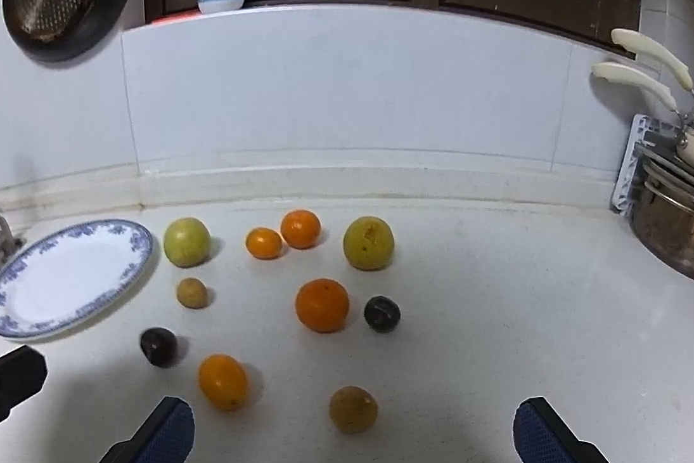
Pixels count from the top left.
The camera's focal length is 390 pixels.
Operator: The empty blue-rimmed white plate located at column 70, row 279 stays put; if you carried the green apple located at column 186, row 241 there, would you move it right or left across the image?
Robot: Left
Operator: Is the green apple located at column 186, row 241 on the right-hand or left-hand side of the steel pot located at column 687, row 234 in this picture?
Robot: Left
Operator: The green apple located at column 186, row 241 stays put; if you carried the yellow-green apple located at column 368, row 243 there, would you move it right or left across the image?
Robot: Left
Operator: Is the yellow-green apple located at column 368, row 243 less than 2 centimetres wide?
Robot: Nope
